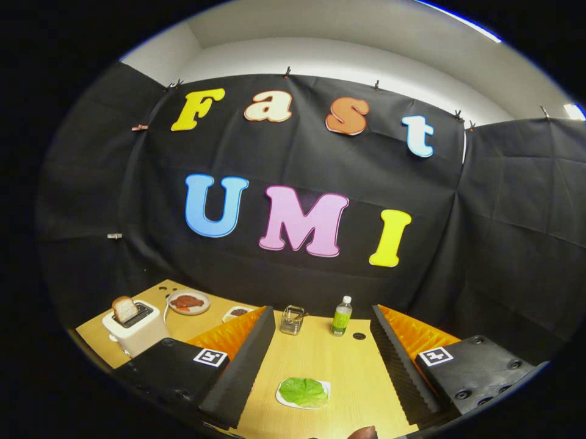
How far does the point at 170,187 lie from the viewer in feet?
2.915

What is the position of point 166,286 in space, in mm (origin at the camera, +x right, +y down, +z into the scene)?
(-701, 392, 860)

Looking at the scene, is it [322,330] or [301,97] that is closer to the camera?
[322,330]

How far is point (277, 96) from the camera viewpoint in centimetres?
82.4

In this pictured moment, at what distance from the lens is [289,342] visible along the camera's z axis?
0.600m

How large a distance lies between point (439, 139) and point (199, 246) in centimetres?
137.0

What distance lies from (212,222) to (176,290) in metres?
0.465

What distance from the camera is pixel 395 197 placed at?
81.1 cm

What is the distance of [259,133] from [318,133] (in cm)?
26.9

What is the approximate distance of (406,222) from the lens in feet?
2.672

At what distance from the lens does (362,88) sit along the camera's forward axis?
2.590 ft

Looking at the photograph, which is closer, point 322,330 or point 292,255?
point 322,330

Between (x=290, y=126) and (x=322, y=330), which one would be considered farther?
(x=290, y=126)

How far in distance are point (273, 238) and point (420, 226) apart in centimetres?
68.7

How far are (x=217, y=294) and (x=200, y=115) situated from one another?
42.31 inches

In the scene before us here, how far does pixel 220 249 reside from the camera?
0.893 meters

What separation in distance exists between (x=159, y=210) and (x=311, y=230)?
0.819 metres

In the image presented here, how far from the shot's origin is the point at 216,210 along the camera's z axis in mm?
875

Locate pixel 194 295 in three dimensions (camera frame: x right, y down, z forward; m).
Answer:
(-0.495, 0.404, 0.822)

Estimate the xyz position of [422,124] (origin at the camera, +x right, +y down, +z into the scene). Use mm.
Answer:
(639, -589, 764)

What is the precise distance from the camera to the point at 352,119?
2.656 ft
